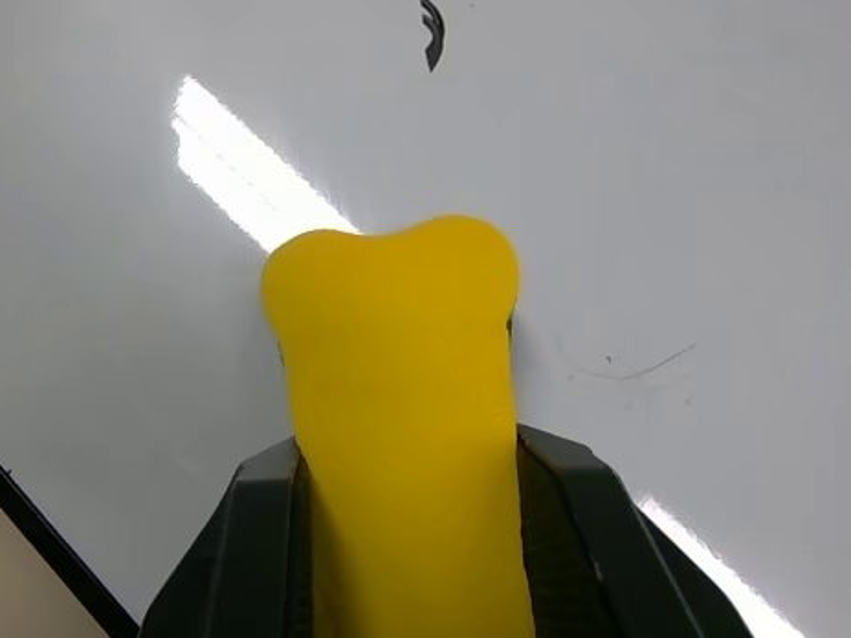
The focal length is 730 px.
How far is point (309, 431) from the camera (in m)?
0.091
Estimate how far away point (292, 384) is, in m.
0.093
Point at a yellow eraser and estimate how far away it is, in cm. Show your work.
Location: (387, 321)
Opposite edges: (311, 476), (514, 467)
Span in the image = √((514 − 311)² + (476 − 467)²) = 203 px
Actual span ≈ 2.5 cm
Depth = focal length × actual span / span in the image = 730 × 2.5 / 203 = 9.0 cm
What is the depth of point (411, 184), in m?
0.128
